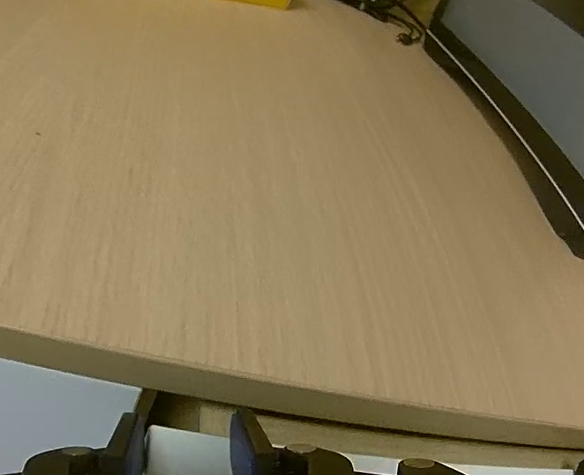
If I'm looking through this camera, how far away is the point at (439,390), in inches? The point at (439,390) sits about 7.5 in away.
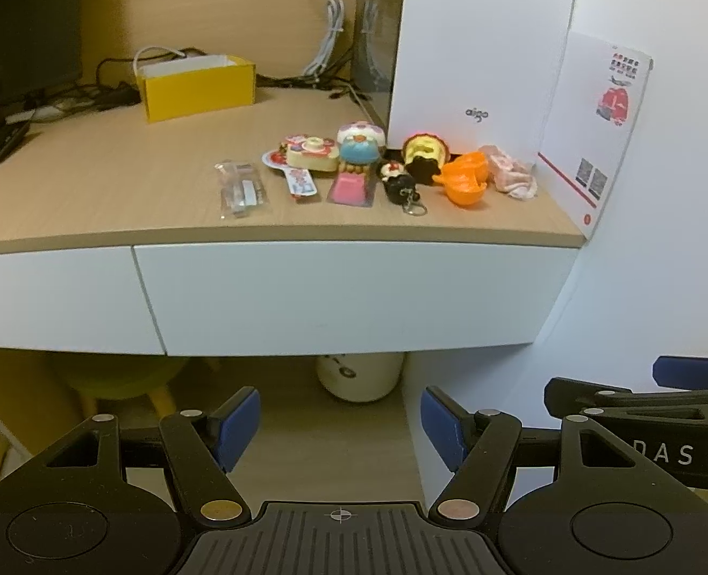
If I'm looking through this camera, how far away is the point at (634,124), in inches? The point at (634,124) sits about 11.6 in away.
